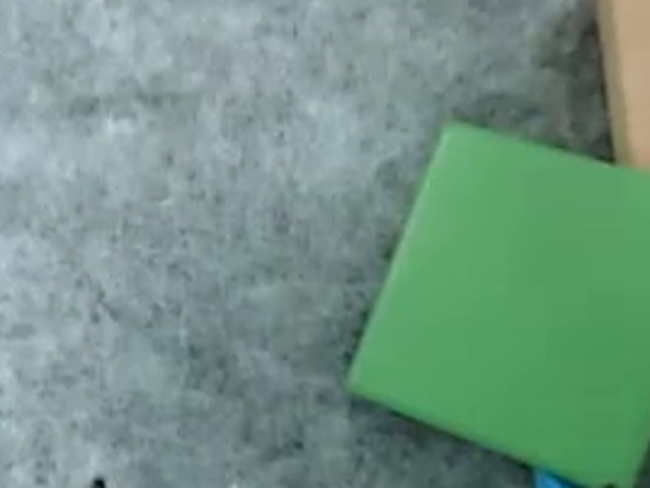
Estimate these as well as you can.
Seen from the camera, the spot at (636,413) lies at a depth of 12.8 cm.
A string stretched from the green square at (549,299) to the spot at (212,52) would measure 5.2 cm.
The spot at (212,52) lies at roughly 14.1 cm from the camera.
